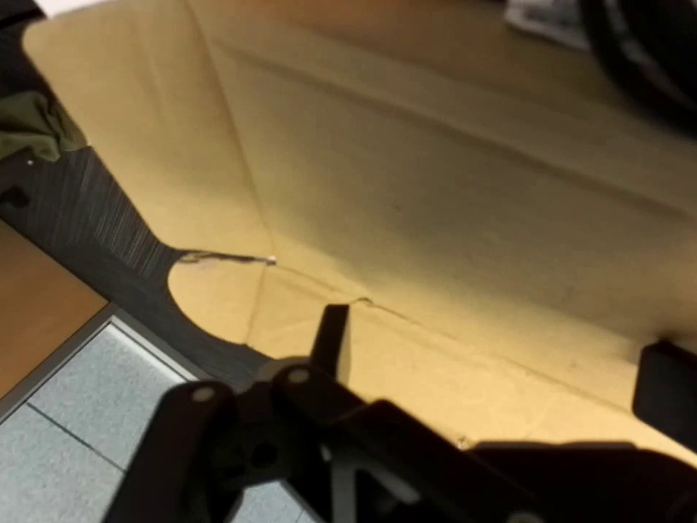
Q1. Tell me the distance between the camera and point (49, 361). Reply in plain English.
A1. Looks like 194 centimeters.

Q2. What is the true 3D distance from point (166, 298) to point (14, 500)? Reply in plain English.
A2. Just about 75 centimeters.

Q3. depth from camera for point (196, 348)
Reply in plain English.
A3. About 206 centimeters.

Q4. How far is point (331, 371) to point (33, 232)? Reply in plain English.
A4. They're about 219 centimeters apart.

Q5. Not the pixel distance, the real one: how far is point (196, 348) from point (181, 476)? Reply in plain English.
A5. Just about 207 centimeters.

Q6. Depth ordering question: point (14, 500) in front of point (331, 371) relative to the camera? Yes or no?
A6. no

